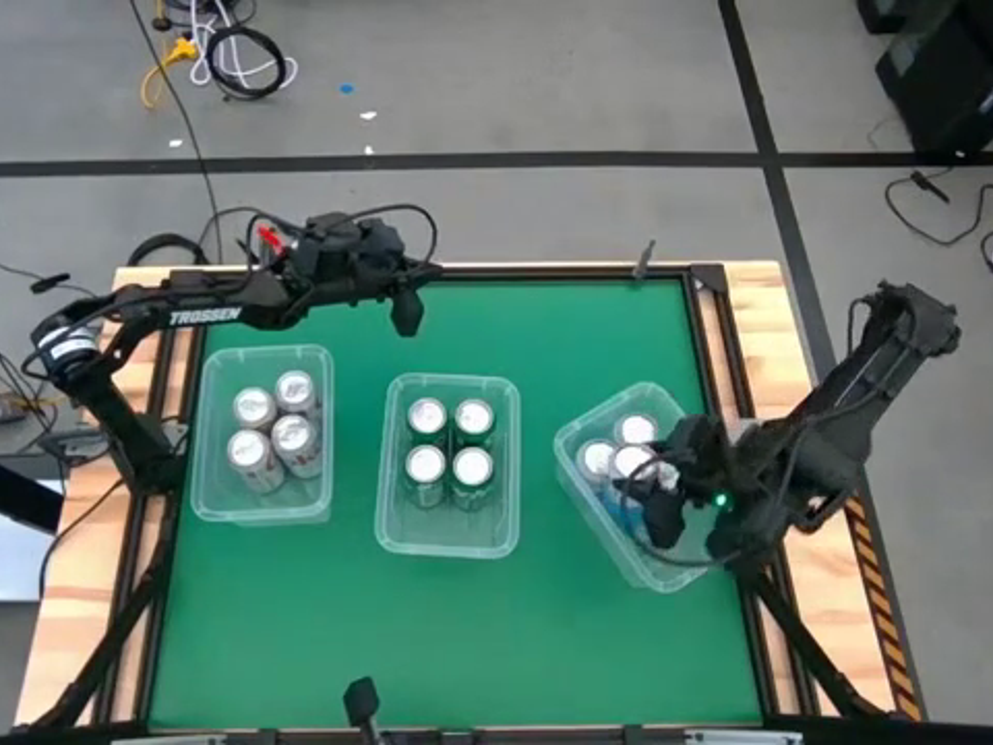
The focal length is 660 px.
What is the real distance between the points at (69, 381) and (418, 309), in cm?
41.5
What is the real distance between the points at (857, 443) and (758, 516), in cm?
11.7
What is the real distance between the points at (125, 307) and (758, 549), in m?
0.691
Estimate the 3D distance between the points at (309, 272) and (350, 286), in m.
0.066
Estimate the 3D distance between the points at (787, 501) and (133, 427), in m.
0.774
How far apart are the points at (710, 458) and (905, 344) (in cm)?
22.4
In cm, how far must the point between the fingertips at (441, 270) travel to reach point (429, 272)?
3.1
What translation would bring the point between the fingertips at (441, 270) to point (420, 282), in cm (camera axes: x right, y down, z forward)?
-3.0, 2.1, -1.9
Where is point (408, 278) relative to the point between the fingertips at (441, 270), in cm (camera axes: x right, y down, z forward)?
-4.6, 2.0, -5.8
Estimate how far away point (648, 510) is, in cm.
72.8
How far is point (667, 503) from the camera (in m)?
0.729
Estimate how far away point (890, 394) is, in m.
0.658
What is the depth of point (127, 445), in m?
0.880
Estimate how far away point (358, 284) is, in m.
0.890
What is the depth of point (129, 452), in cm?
88.5
